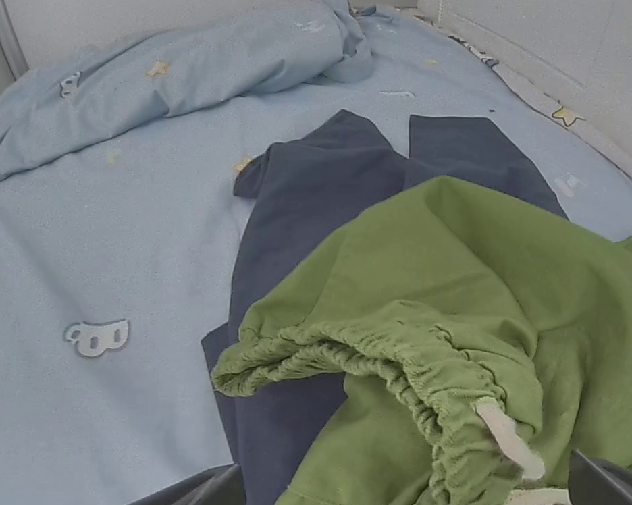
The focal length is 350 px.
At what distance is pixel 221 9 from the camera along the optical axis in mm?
1216

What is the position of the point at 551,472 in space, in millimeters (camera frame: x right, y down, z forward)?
(92, 89, 102)

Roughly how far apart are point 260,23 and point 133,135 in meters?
0.257

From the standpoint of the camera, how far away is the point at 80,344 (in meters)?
0.235

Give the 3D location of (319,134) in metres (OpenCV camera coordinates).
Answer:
(0.001, -0.121, 0.360)

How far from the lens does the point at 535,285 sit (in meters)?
0.142

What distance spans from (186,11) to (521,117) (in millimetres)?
1341

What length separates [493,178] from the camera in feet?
0.870

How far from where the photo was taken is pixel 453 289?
160 mm

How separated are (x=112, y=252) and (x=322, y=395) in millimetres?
229

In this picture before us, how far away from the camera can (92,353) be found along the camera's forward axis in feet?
0.748

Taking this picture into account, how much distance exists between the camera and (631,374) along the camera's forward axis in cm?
10.1

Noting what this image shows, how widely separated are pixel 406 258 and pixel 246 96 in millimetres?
403

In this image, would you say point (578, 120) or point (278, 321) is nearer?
point (278, 321)

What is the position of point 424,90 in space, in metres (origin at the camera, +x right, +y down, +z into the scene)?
(0.139, -0.225, 0.445)

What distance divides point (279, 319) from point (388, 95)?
1.180 ft

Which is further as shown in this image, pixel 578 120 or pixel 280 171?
pixel 578 120

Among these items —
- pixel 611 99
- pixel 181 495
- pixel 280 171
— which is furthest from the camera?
pixel 611 99

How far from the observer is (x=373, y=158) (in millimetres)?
280

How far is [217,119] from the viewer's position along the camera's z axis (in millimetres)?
446

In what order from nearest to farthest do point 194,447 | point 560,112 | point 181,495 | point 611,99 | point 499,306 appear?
point 181,495, point 499,306, point 194,447, point 611,99, point 560,112

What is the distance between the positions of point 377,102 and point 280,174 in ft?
0.711

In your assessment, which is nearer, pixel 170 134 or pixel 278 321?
pixel 278 321
